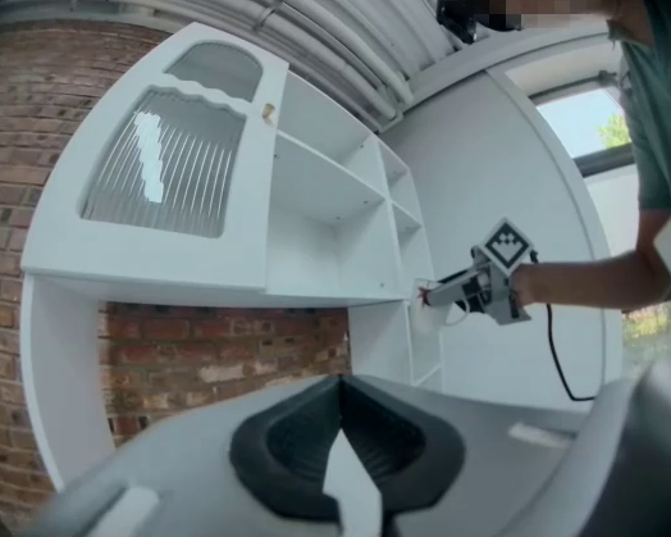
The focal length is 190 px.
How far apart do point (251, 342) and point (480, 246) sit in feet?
1.921

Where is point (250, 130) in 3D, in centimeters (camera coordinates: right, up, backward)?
(-14.4, 24.1, -28.1)

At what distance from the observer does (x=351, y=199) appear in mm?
608

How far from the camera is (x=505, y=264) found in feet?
0.755

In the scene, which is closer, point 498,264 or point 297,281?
point 498,264

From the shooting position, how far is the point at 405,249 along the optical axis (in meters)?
0.847

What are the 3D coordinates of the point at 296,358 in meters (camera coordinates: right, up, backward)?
(-0.130, -0.299, -0.597)

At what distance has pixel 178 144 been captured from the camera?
0.204m

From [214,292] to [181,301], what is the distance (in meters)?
0.154

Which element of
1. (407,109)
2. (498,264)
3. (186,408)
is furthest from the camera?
(407,109)

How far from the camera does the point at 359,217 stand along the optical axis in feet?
2.223

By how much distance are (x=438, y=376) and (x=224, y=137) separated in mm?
957

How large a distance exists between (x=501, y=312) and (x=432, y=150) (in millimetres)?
1270

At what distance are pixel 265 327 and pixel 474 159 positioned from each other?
1362 mm

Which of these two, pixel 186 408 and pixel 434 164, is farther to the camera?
pixel 434 164

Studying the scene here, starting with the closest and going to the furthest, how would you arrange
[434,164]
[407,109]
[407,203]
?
[407,203] < [434,164] < [407,109]

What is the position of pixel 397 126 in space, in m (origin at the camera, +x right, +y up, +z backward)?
(0.494, 1.136, -1.329)

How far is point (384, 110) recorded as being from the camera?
43.98 inches

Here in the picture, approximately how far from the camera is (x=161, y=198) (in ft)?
0.603

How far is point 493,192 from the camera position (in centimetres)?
84.0

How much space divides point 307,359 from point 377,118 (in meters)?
1.590

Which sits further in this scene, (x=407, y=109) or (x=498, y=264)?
(x=407, y=109)

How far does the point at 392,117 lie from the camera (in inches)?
45.67
